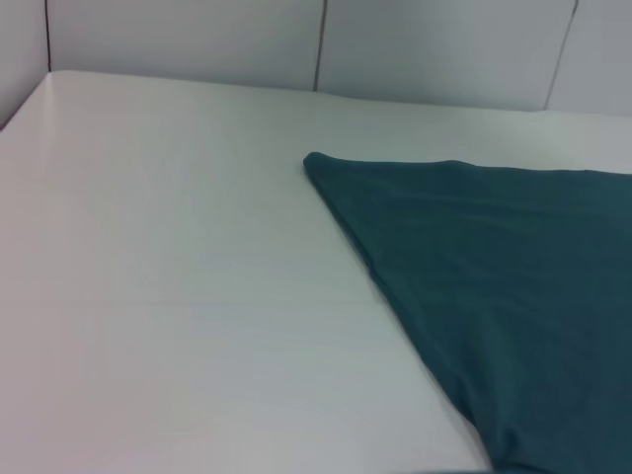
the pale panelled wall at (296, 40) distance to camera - 89.9 cm
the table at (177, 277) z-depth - 41.3 cm
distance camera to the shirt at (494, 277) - 46.6 cm
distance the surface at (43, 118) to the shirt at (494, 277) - 51.3 cm
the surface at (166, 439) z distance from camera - 28.6 cm
